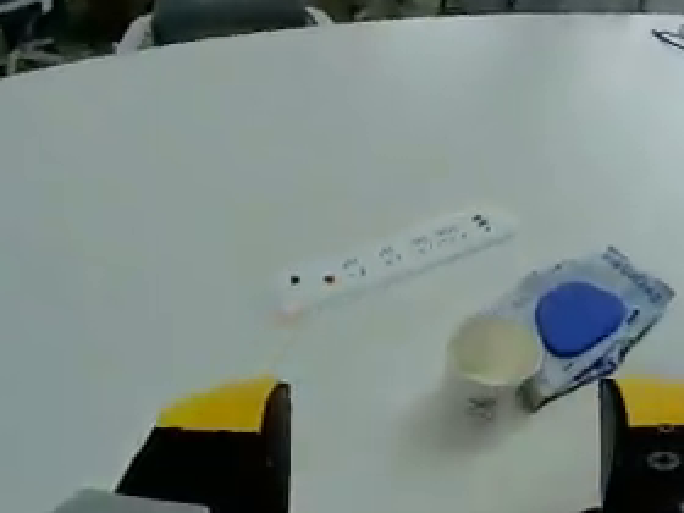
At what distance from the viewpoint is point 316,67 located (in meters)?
0.82

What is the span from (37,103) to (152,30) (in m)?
0.76

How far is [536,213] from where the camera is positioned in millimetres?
599

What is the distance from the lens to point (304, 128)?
692 mm

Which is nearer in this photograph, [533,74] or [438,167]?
[438,167]

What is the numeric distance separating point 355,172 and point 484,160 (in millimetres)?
183

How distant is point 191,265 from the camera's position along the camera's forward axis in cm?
51.1

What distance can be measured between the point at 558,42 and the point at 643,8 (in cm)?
169.5

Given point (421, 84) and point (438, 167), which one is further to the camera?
point (421, 84)

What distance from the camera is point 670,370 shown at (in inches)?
17.27

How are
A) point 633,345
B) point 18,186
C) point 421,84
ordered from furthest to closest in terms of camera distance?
point 421,84, point 18,186, point 633,345

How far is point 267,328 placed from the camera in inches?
18.44

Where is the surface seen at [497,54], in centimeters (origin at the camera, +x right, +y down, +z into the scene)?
(30.2, -39.7, 93.1)

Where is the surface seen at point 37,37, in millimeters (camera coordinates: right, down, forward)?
(-1656, -1008, 2182)

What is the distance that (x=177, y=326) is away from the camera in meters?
0.46

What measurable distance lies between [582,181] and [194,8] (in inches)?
47.32

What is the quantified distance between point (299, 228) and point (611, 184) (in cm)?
43.9

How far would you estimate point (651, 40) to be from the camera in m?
1.15

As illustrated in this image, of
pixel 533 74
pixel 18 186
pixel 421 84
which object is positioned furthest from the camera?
pixel 533 74

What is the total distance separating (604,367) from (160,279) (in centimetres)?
43.5

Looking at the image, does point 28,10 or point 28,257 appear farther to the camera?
point 28,10

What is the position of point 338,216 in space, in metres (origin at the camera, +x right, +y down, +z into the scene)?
(-0.004, -0.045, 0.576)

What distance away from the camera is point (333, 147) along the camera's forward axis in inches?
26.22
